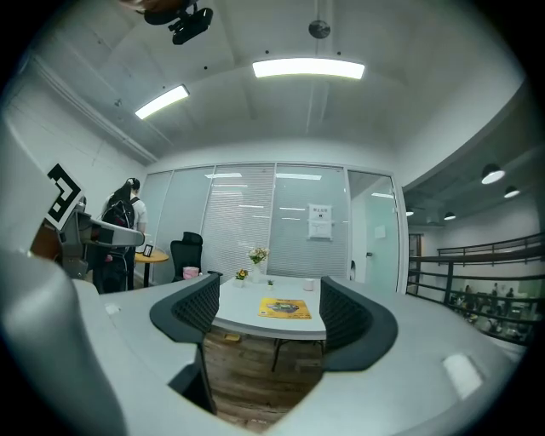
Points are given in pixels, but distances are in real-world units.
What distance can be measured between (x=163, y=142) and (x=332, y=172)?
13.239ft

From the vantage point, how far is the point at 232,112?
2170 millimetres

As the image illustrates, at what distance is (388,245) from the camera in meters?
1.671

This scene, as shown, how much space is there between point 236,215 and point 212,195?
1.854ft

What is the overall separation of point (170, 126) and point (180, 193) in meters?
1.934

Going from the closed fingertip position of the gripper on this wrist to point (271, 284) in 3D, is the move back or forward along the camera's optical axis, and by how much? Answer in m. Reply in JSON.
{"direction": "forward", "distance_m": 0.835}

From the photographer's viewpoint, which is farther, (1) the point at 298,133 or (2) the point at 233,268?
(1) the point at 298,133

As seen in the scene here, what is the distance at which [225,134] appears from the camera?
2.268 meters

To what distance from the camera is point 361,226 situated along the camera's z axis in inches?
90.95

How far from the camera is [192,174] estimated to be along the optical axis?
2162 mm

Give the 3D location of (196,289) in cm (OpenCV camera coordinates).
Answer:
(-4.2, 4.3, 6.1)

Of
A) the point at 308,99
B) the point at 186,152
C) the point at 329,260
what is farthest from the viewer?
the point at 186,152

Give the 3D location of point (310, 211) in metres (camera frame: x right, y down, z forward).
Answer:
(0.539, -0.045, 1.721)

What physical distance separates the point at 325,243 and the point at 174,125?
158.09 inches

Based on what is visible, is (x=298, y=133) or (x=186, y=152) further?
(x=186, y=152)

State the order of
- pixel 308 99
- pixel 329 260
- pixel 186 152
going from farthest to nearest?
pixel 186 152 > pixel 308 99 > pixel 329 260

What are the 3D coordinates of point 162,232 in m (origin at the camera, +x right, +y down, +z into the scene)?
(-2.025, 0.336, 1.962)

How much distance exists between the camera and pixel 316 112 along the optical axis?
1.718 m

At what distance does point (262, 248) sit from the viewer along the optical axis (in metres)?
1.121

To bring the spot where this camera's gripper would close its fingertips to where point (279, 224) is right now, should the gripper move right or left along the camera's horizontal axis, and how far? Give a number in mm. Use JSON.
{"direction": "right", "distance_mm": 124}

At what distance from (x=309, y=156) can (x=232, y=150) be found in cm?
136.2

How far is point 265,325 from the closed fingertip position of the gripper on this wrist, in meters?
0.558

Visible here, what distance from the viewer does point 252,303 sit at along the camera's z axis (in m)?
0.670

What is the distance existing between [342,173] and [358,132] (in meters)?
1.066

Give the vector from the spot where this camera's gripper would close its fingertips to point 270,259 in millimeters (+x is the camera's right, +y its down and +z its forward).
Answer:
(-3, 535, 1541)

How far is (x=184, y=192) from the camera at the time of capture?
2091 mm
